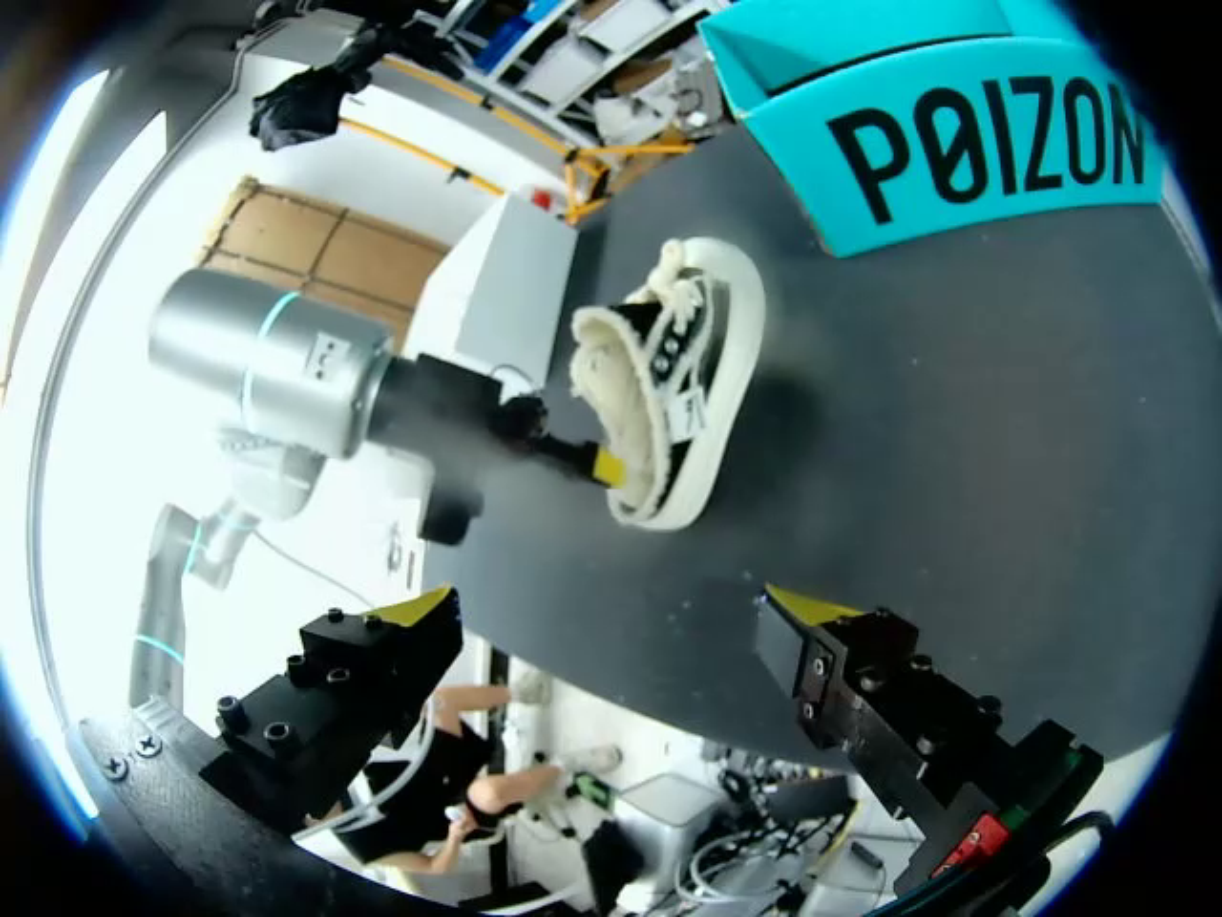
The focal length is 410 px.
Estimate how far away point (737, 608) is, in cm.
27.1
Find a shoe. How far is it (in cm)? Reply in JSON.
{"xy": [663, 362], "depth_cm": 26.7}
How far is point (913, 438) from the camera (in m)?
0.206
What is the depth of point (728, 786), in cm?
74.7
